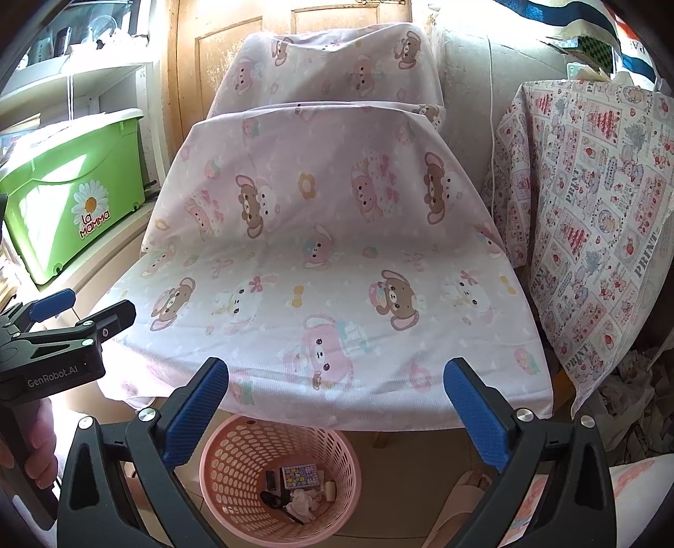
From this vantage point, how far off is the pink perforated plastic basket at (x=279, y=476) (centimeters)?

About 44.6 centimetres.

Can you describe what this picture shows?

A gripper's dark arms with blue pads reach toward a seat draped in pale pink cartoon-print cloth, with a pink basket on the floor below, a green box on the left and another printed cloth hanging on the right.

Camera distance of the surface at (x=331, y=66) (centimeters)?

About 35.3 centimetres.

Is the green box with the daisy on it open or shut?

It is shut, with a pale lid on top.

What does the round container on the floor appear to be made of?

It appears to be made of plastic.

Need the closer of the spot at (x=300, y=476) and the surface at (x=164, y=257) to the camera.

The surface at (x=164, y=257).

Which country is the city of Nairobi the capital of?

Nairobi is the capital of Kenya.

